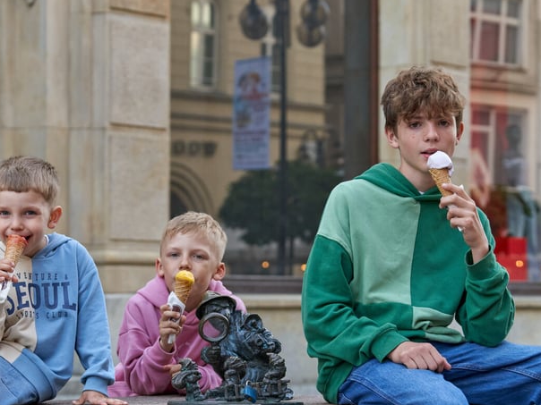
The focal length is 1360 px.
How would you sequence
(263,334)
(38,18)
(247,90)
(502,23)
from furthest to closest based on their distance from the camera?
(502,23) > (247,90) > (38,18) > (263,334)

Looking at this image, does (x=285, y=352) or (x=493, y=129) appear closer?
(x=285, y=352)

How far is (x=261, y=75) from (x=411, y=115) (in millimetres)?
6022

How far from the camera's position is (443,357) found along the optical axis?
4030 millimetres

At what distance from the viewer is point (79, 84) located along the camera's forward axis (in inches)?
331

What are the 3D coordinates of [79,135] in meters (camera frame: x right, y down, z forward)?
(-1.18, -0.42, 8.38)

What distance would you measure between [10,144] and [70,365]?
4.38 m

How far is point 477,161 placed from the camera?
38.3 ft

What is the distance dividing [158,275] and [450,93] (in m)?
1.26

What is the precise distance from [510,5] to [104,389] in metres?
8.48

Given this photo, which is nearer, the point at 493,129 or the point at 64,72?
the point at 64,72

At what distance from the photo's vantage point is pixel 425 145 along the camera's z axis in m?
4.12

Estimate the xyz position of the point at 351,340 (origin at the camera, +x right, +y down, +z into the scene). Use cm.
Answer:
(24, 40, 397)

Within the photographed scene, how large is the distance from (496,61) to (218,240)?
25.4 feet

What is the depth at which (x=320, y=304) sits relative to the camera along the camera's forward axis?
4.03 m

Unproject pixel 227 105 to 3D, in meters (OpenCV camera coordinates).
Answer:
(-0.32, -0.71, 9.91)

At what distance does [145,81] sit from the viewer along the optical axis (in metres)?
8.65

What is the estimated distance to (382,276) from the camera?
13.5 feet

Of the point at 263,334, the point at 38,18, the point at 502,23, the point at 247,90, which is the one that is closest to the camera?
the point at 263,334

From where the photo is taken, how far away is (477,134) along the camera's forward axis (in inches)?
458

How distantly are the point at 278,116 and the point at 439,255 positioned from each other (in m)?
6.09

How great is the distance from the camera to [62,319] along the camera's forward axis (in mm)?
4132

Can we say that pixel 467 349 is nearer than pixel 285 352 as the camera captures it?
Yes
